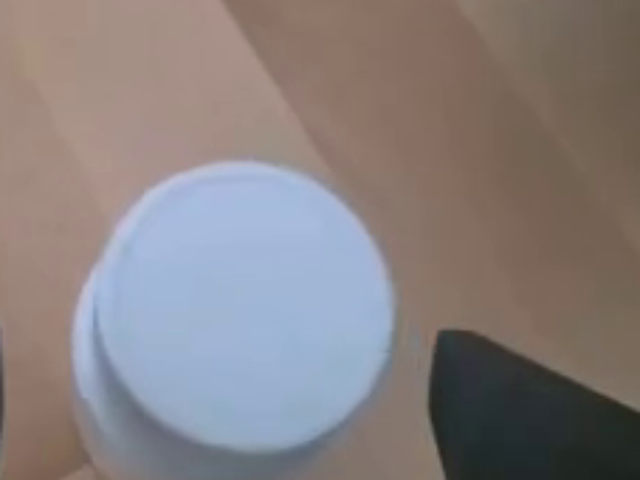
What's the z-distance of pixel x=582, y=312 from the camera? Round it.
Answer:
20 cm
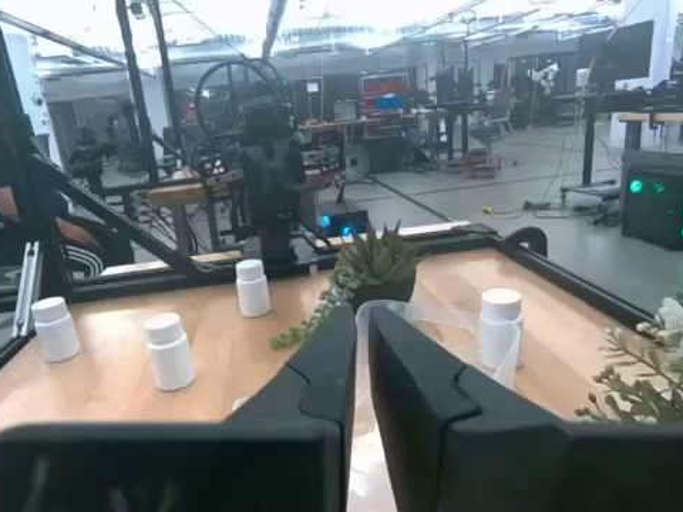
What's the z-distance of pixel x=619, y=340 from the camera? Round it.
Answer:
22 cm
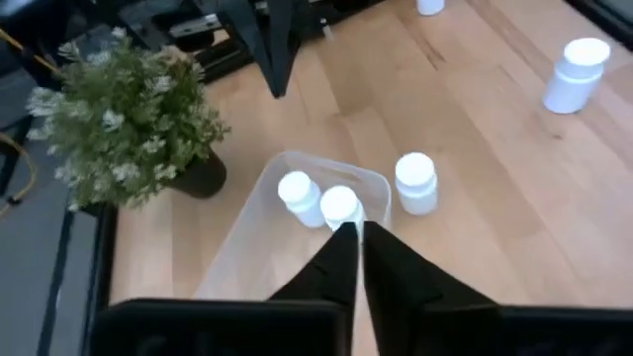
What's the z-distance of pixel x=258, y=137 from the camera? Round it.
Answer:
48 cm
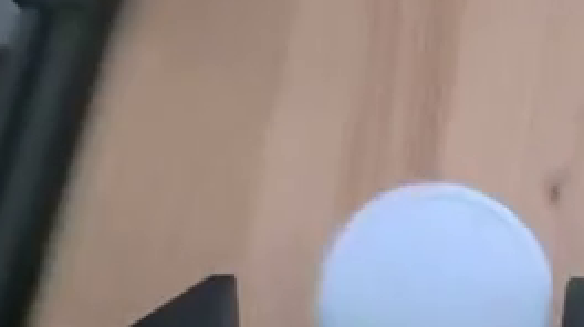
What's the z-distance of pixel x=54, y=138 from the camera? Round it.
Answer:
20 cm
